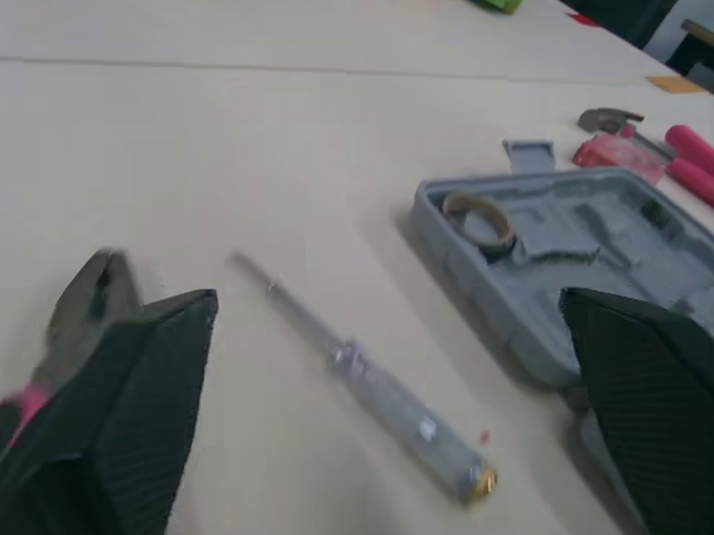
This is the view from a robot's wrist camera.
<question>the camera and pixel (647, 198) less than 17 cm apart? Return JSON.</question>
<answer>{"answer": false}</answer>
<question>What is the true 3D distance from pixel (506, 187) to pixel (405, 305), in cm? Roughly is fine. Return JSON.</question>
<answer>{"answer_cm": 11}</answer>
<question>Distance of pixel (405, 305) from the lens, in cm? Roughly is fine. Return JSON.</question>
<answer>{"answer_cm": 20}</answer>
